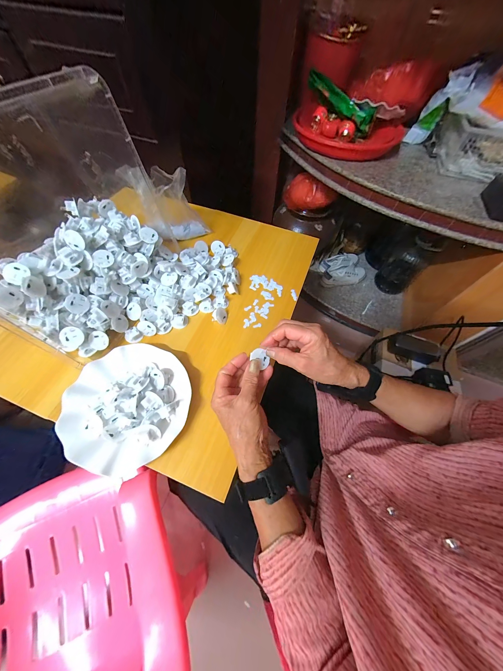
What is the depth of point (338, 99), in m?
0.675
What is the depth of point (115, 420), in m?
0.320
